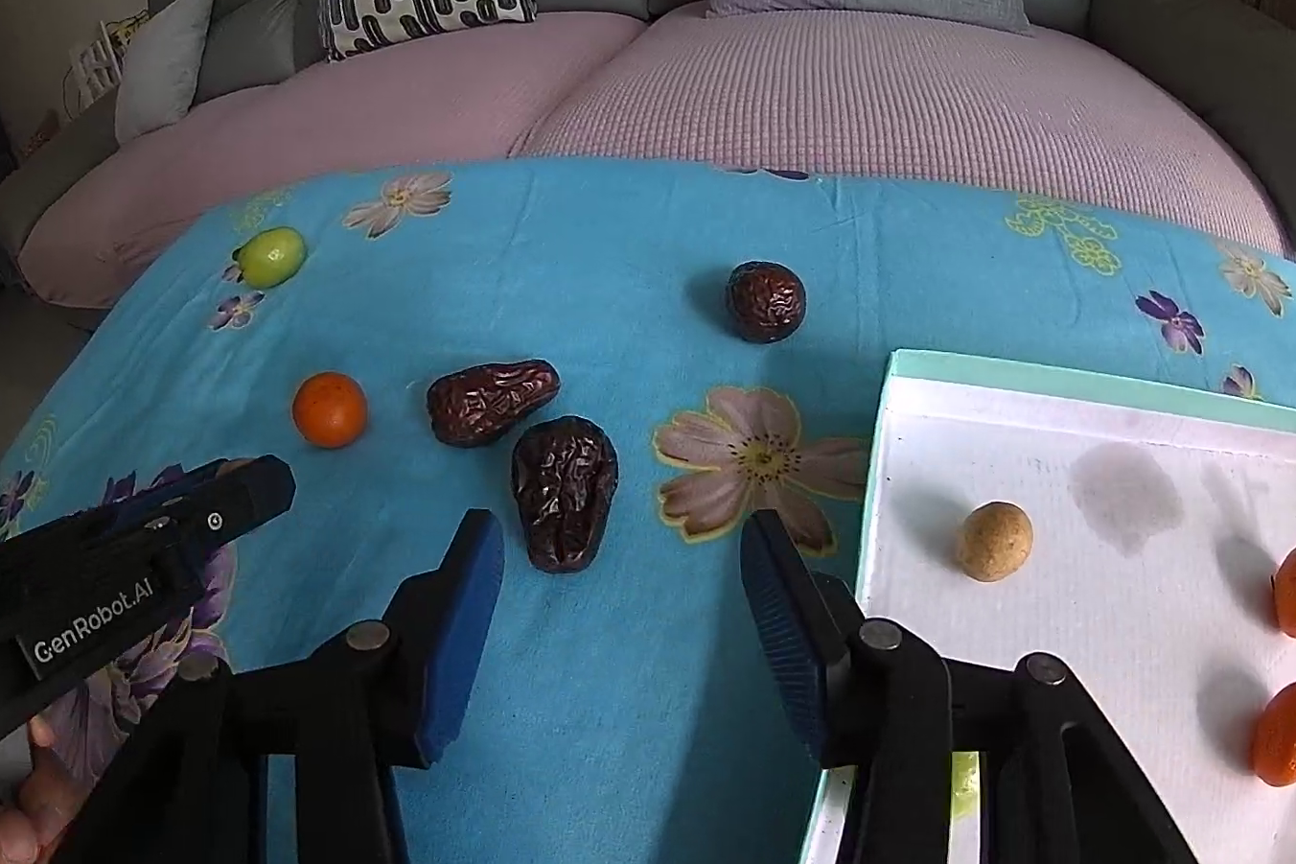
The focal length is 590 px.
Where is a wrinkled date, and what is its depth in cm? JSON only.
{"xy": [563, 459], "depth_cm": 19.2}
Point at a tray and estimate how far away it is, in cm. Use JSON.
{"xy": [1111, 494], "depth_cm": 16.0}
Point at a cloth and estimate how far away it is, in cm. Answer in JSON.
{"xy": [621, 793], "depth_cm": 13.7}
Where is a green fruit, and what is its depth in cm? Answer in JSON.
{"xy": [275, 251], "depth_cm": 34.3}
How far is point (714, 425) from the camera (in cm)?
22.4
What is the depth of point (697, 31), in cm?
57.2
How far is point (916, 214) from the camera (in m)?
0.29
